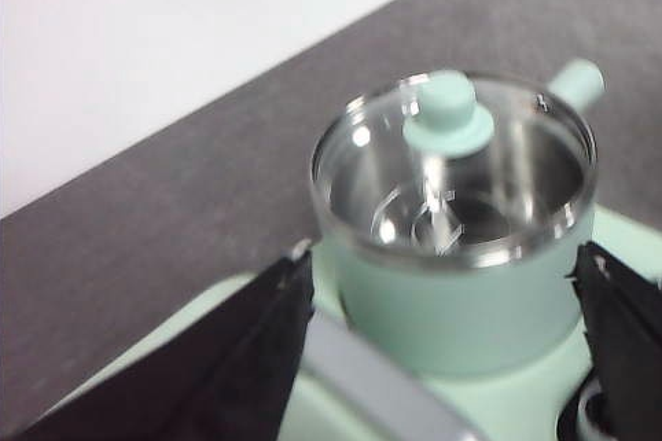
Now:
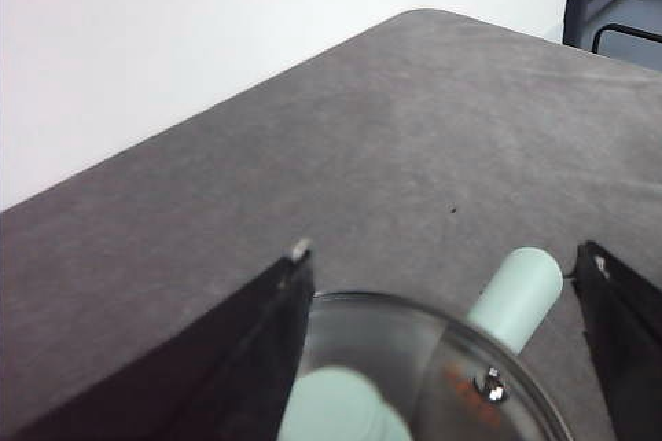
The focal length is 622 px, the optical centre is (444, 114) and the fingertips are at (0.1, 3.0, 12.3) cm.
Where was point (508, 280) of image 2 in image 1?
[568, 72]
